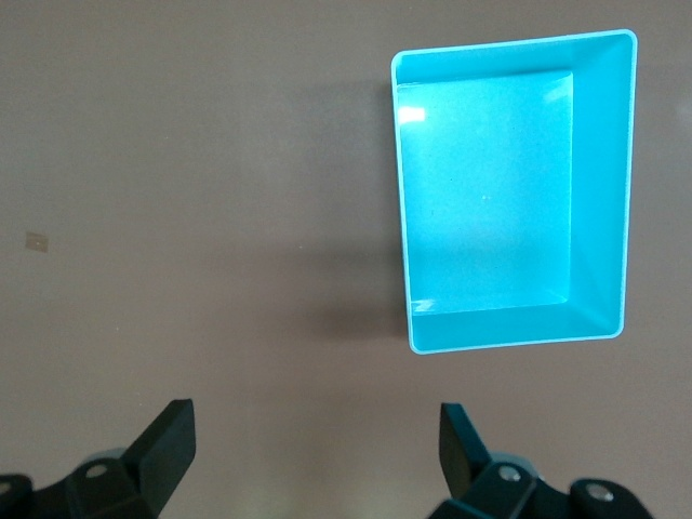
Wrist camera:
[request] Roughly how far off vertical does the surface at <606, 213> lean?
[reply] 1°
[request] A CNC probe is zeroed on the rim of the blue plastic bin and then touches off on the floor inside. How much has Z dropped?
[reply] 10.1 centimeters
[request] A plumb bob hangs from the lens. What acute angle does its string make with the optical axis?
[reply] 11°
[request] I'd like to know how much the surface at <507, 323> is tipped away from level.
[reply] 86°
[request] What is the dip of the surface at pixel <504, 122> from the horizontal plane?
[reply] 0°
